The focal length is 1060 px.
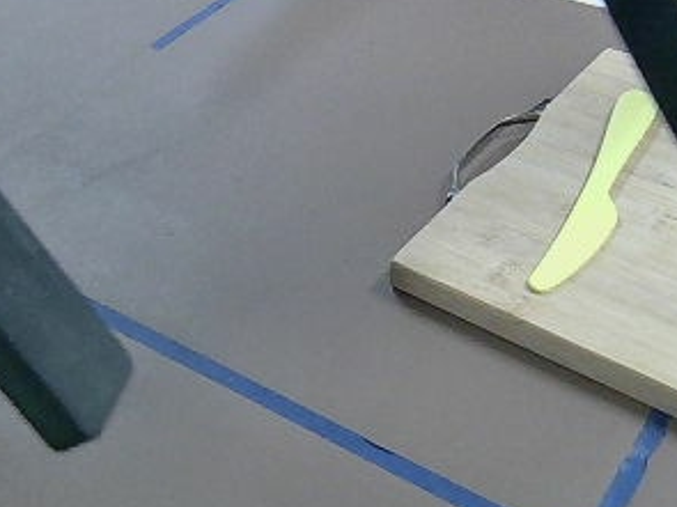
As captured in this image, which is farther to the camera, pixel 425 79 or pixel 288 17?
pixel 288 17

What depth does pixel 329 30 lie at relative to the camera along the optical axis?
718 millimetres

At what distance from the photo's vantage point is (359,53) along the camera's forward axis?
0.69 metres

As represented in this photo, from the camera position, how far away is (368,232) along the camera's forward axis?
0.56m

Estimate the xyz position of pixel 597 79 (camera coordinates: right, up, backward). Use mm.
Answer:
(151, 101, -632)

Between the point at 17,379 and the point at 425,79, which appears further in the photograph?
the point at 425,79

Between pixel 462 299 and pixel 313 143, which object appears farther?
pixel 313 143

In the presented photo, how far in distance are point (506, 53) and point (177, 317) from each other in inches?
11.71

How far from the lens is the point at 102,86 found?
0.68 metres

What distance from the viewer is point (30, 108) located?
0.66 meters

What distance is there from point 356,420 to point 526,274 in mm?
113

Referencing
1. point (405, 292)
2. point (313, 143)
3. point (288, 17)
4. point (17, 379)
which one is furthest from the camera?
point (288, 17)

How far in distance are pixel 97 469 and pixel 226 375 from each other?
75 mm

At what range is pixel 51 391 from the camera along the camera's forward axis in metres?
0.19

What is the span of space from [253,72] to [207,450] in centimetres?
30.4

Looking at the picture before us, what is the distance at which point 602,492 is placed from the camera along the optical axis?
0.43 metres

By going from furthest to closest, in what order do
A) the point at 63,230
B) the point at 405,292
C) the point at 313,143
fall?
the point at 313,143 → the point at 63,230 → the point at 405,292

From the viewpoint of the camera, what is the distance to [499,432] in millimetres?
456

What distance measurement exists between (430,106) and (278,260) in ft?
0.53

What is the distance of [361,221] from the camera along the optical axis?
1.856 ft

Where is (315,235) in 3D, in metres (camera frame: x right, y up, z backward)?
(-0.012, 0.010, -0.559)

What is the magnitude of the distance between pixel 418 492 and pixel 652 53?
0.30 m

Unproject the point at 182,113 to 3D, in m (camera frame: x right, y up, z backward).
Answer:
(-0.095, 0.085, -0.648)
